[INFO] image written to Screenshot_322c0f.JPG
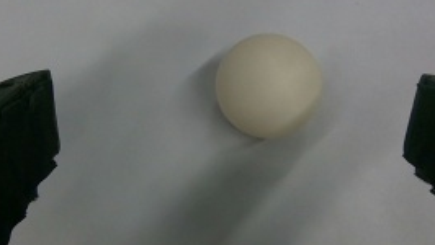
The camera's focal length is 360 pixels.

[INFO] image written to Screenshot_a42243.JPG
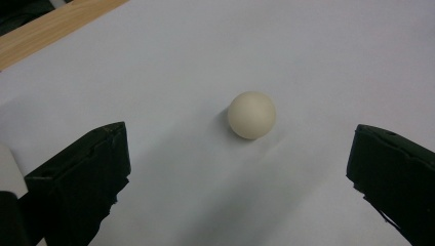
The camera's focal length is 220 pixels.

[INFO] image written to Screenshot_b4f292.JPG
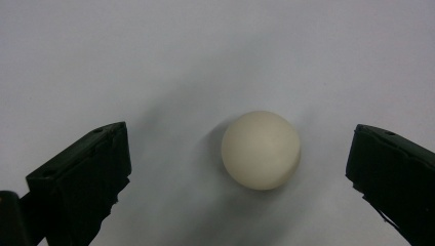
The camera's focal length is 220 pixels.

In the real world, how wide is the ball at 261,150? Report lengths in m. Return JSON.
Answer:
{"answer_m": 0.038}
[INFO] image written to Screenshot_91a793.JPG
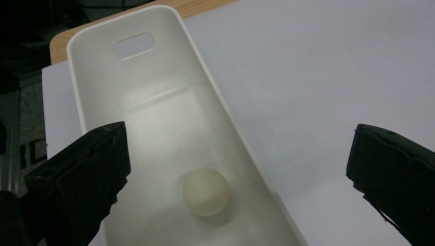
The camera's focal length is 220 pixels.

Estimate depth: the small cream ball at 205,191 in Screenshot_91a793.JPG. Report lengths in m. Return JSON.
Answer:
{"answer_m": 0.208}
